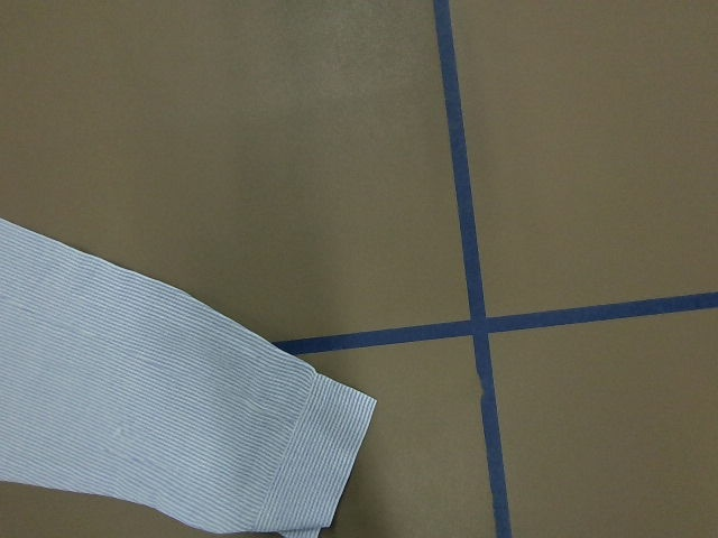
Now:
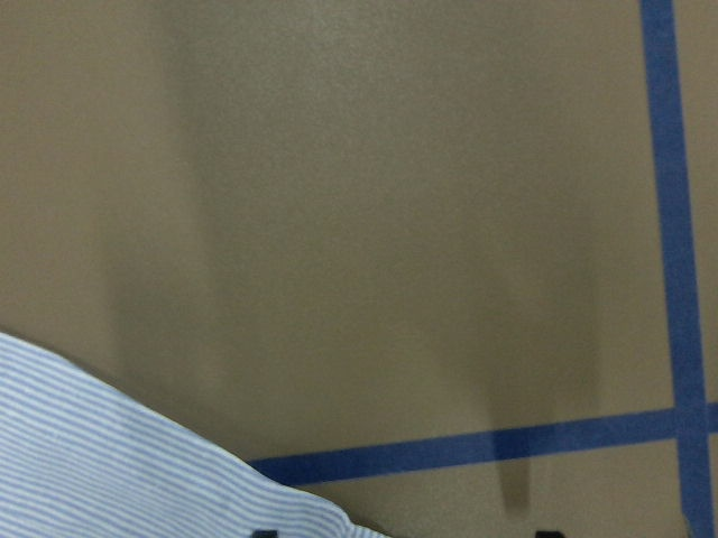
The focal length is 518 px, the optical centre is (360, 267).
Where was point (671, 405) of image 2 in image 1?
[469, 318]
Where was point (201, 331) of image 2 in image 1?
[249, 280]
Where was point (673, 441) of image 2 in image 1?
[471, 336]
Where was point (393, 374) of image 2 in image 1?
[337, 302]
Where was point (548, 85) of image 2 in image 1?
[409, 169]
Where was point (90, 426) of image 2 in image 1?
[197, 323]
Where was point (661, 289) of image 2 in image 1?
[463, 263]
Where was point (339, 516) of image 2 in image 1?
[310, 369]
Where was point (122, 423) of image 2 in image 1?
[212, 322]
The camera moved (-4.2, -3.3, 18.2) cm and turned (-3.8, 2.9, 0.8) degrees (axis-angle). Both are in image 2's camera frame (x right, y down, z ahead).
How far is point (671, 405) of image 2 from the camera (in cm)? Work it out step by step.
Same point in image 1: (469, 318)
Lens distortion: small
With the camera's turn undone = (469, 318) rotated by (3.8, -2.9, -0.8) degrees = (442, 282)
Parallax in x = 442 - 671 = -229 px
Pixels from centre = 442 - 360 = 82 px
Depth = (focal length * move right - pixels from centre * move ahead) / parallax = (518 * (-4.2) - 82 * 18.2) / (-229) = (-2175.6 - 1492.4) / (-229) = -3668 / (-229) = 16.0 cm
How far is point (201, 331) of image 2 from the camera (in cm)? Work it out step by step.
Same point in image 1: (249, 280)
Lens distortion: small
With the camera's turn undone = (249, 280) rotated by (3.8, -2.9, -0.8) degrees = (221, 247)
Parallax in y = 247 - 331 = -84 px
Pixels from centre = 247 - 267 = -20 px
Depth = (focal length * move down - pixels from centre * move ahead) / parallax = (518 * (-3.3) - (-20) * 18.2) / (-84) = (-1709.4 - (-364)) / (-84) = -1345.4 / (-84) = 16.0 cm
